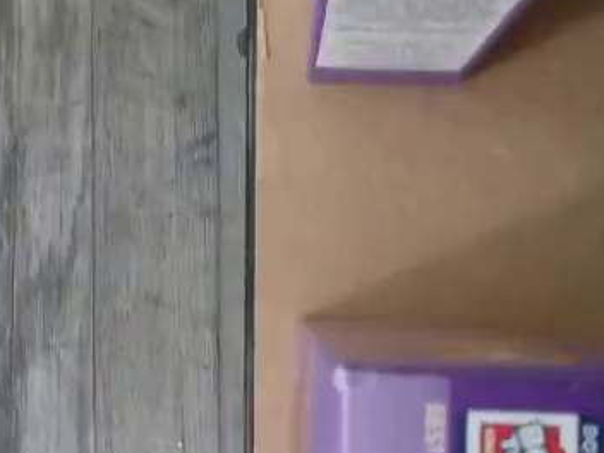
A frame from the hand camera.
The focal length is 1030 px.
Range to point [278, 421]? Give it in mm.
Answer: 316 millimetres
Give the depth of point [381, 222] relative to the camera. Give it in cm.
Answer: 32.1 centimetres
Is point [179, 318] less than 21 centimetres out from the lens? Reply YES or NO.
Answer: NO
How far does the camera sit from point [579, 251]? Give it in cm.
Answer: 32.1 centimetres
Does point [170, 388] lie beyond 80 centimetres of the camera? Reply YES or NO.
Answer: NO
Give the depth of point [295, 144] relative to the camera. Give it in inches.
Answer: 12.7 inches
